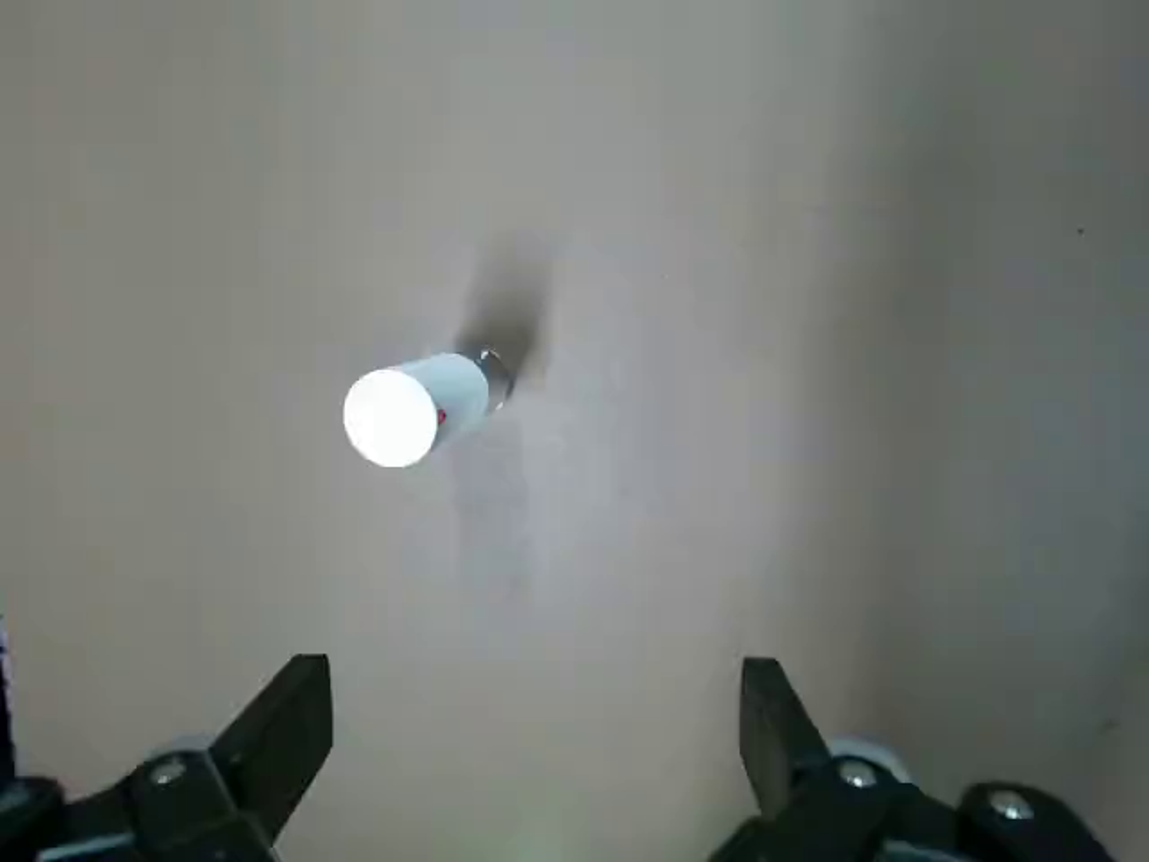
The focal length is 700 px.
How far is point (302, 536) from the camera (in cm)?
64.0
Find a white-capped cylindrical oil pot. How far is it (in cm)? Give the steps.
Pixel: (404, 408)
Edge pixels: (408, 363), (446, 441)
Apparent span = sqrt((446 - 408)**2 + (441 - 363)**2) = 87 px
Real span ~ 5.2 cm
Distance = focal length * real span / apparent span = 700 * 5.2 / 87 = 41.8 cm
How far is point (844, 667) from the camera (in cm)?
59.0
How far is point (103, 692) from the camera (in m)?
0.71
